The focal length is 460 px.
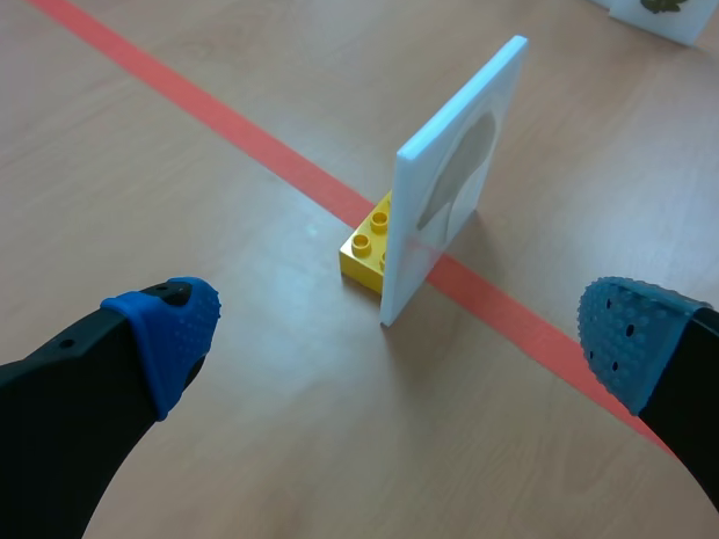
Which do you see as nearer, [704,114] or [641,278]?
[641,278]

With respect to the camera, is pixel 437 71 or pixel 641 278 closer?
pixel 641 278

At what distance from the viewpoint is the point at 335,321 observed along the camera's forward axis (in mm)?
210

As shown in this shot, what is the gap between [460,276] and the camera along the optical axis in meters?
0.221

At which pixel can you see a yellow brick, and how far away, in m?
(368,247), 0.204 m

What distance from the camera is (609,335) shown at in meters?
0.097

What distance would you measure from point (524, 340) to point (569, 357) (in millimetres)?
21

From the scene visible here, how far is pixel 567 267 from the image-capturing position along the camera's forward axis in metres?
0.224

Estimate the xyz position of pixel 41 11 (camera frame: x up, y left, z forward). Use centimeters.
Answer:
(18.2, 22.4, 32.3)

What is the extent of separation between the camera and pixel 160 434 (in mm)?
186

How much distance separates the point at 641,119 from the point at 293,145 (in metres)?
0.210

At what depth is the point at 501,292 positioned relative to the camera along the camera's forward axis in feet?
0.711

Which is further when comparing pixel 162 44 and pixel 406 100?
pixel 162 44

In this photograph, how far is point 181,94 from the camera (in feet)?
0.929

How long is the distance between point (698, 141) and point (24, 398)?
13.08 inches

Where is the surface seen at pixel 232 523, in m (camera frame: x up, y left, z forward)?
(-0.096, 0.048, 0.170)

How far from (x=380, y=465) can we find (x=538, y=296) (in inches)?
4.22

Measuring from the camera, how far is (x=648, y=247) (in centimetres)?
23.0
